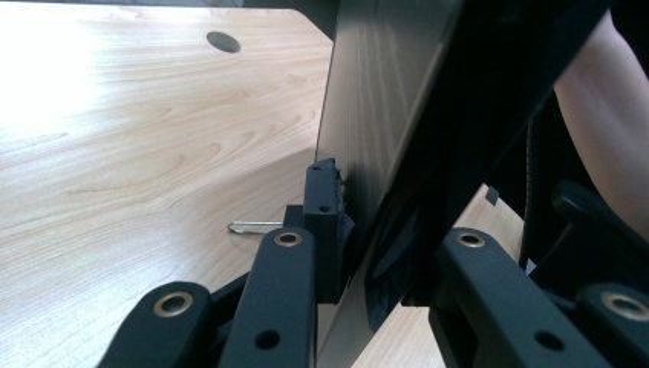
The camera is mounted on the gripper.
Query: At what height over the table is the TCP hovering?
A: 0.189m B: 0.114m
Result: A
